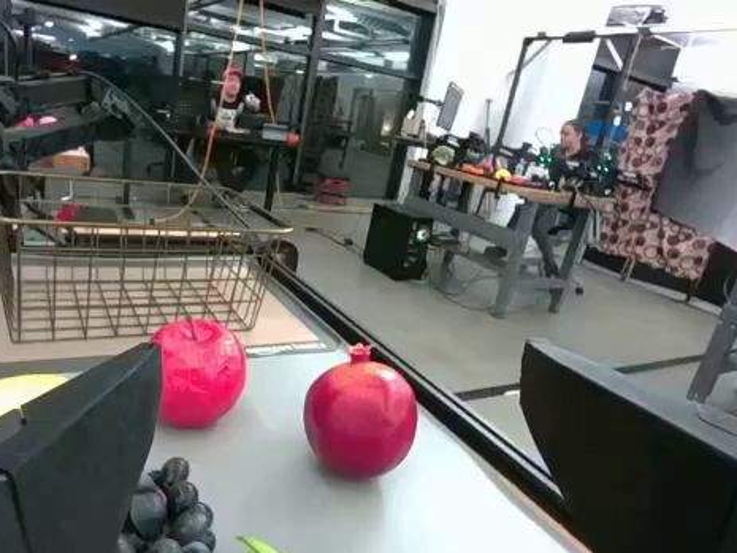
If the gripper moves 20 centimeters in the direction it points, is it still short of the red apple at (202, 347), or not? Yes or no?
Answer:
Yes.
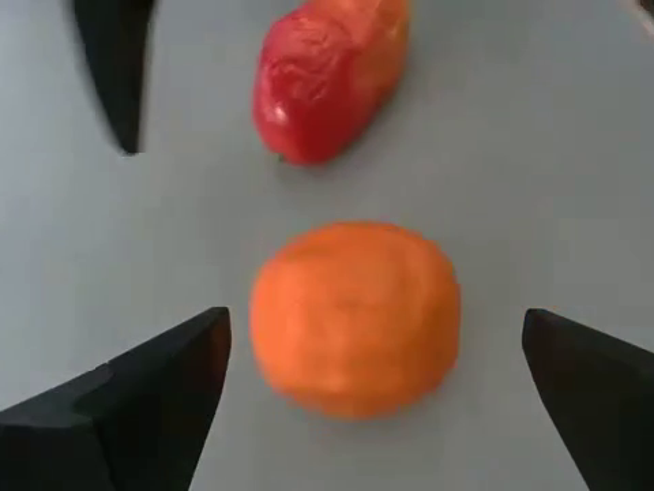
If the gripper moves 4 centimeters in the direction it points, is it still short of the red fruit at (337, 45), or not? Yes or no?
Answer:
Yes.
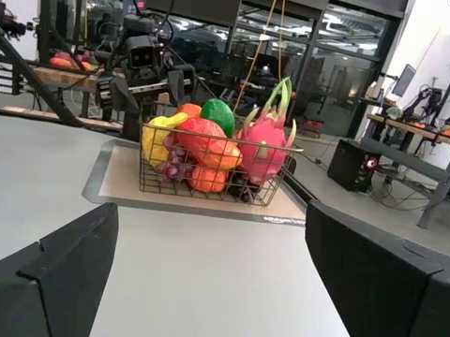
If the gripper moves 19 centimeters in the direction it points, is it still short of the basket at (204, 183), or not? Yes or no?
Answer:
Yes.
